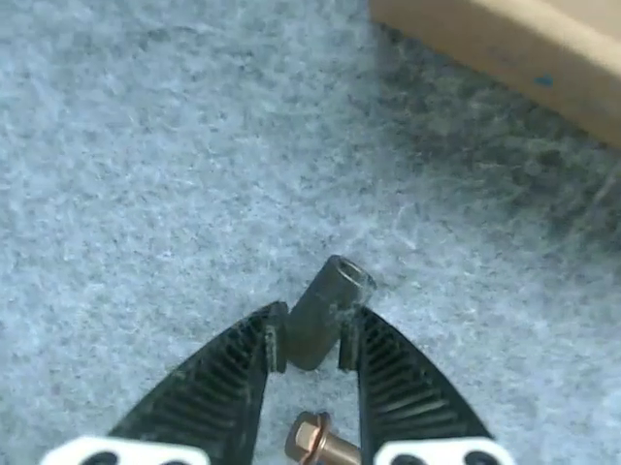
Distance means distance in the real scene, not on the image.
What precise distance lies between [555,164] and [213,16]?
110mm

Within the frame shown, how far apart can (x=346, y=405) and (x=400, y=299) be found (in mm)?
43

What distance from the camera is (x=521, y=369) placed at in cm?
14.0

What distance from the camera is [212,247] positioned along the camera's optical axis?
14.8 centimetres

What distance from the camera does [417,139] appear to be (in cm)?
13.1

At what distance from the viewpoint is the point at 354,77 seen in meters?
0.131

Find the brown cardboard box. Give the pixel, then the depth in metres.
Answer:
(505,49), 0.092 metres

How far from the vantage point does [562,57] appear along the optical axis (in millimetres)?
79

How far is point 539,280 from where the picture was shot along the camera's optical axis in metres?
0.134

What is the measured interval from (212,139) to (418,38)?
0.069 metres

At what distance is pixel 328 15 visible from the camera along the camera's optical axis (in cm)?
12.8

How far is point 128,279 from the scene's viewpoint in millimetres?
156

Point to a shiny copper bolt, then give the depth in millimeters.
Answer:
(310, 439), 145 millimeters

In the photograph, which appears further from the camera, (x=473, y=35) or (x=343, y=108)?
(x=343, y=108)

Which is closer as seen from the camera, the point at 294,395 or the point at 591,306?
the point at 591,306

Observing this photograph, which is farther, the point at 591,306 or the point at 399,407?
the point at 591,306

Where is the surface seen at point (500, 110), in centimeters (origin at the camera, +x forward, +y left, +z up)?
(12.6, -5.1, 3.5)

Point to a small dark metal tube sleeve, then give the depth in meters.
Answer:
[330, 303], 0.126 meters

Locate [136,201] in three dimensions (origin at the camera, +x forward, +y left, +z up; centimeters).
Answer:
(14.9, 6.3, 1.1)

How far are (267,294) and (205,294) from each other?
22mm

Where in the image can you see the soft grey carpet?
[147,145]
